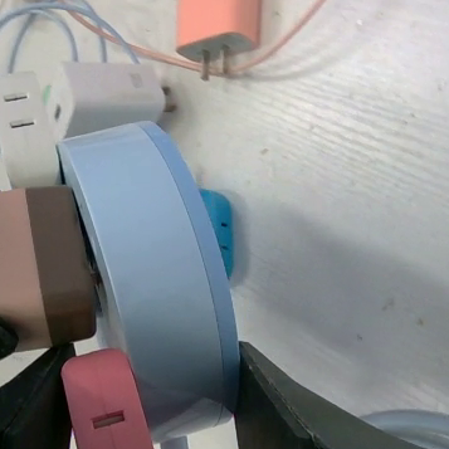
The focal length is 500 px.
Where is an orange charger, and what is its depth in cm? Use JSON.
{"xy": [219, 15], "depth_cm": 24.6}
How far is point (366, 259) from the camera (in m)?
0.230
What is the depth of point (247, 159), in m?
0.269
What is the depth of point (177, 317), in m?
0.116
